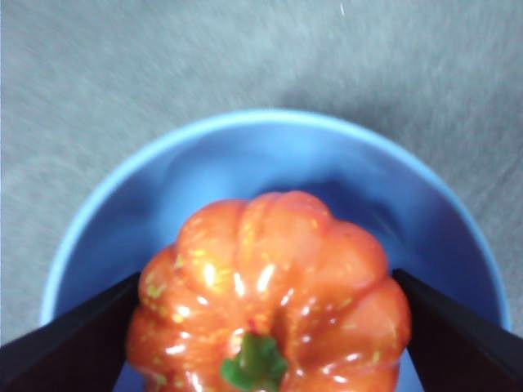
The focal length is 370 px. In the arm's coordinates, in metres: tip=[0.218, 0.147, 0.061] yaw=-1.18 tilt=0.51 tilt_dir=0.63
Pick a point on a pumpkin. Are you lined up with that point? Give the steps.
Pumpkin: pixel (270, 286)
Going straight down, the gripper lands at: (270, 283)
Gap right in the image ≈ 0.005 m
Gap up in the image ≈ 0.003 m
Image right, in the arm's axes = (cos(yaw), sin(yaw)) = (cos(-1.18), sin(-1.18)) = (0.381, -0.925)
Image up, in the arm's axes = (-sin(yaw), cos(yaw)) = (0.925, 0.381)
Move = gap right × image right + gap up × image up = 0.005 × (0.381, -0.925) + 0.003 × (0.925, 0.381) = (0.005, -0.003) m
Goal = tip + move = (0.218, 0.147) + (0.005, -0.003) = (0.223, 0.144) m
Length of the move = √(0.005² + (-0.003)²) = 0.006 m
Lined up (within 0.02 m)? 0.006 < 0.02, so yes
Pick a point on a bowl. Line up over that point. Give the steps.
Bowl: pixel (270, 156)
Going straight down, the gripper lands at: (270, 283)
Gap right in the image ≈ -0.002 m
Gap up in the image ≈ 0.045 m
Image right, in the arm's axes = (cos(yaw), sin(yaw)) = (cos(-1.18), sin(-1.18)) = (0.381, -0.925)
Image up, in the arm's axes = (-sin(yaw), cos(yaw)) = (0.925, 0.381)
Move = gap right × image right + gap up × image up = -0.002 × (0.381, -0.925) + 0.045 × (0.925, 0.381) = (0.041, 0.019) m
Goal = tip + move = (0.218, 0.147) + (0.041, 0.019) = (0.259, 0.166) m
Length of the move = √(0.041² + 0.019²) = 0.045 m
Lined up already (within 0.02 m)? 0.045 ≥ 0.02, so no
